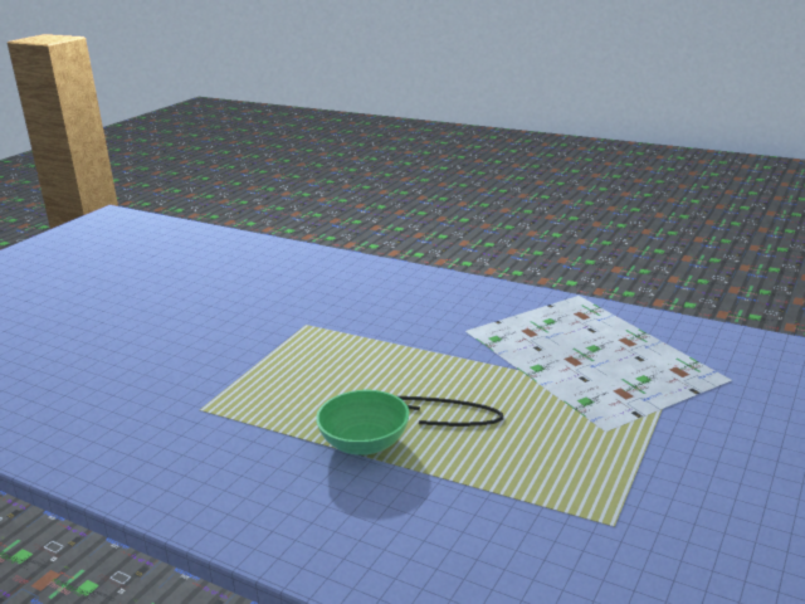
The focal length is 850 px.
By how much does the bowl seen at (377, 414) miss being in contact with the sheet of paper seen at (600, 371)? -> Approx. 7.8 inches.
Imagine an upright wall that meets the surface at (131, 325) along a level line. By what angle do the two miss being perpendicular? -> Approx. 0 degrees.
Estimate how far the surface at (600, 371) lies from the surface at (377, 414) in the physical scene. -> Approx. 12.1 inches.
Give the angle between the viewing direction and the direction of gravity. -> Approx. 64 degrees.
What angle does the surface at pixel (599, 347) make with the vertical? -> Approx. 90 degrees.
